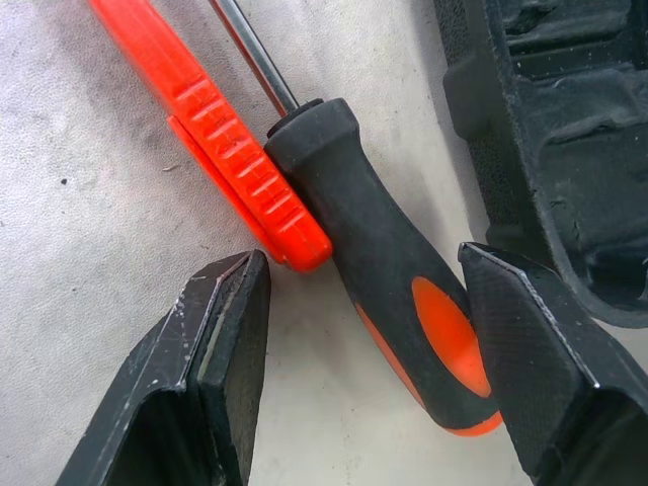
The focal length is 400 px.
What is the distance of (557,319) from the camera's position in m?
0.06

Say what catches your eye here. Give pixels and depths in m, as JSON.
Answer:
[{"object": "black-orange screwdriver", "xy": [391, 269], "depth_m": 0.093}]

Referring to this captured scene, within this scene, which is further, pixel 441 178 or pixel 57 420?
pixel 441 178

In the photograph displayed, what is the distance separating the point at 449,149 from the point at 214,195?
0.07m

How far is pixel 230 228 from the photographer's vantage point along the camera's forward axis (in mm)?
97

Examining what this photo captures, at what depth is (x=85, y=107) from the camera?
87 mm

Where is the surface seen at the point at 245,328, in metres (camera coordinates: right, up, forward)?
(-0.014, -0.015, 0.071)

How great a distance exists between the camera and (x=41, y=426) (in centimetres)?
8.6

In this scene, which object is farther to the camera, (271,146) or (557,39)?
(557,39)

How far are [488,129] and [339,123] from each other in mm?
40

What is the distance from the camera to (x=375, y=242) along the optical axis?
0.09 m

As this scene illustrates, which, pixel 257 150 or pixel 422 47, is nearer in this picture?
pixel 257 150

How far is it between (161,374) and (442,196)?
0.09 meters

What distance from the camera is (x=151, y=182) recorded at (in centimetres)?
9.2

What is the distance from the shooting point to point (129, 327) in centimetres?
9.1

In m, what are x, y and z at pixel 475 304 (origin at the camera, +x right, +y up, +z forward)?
(0.036, -0.014, 0.096)

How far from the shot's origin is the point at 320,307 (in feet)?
0.35
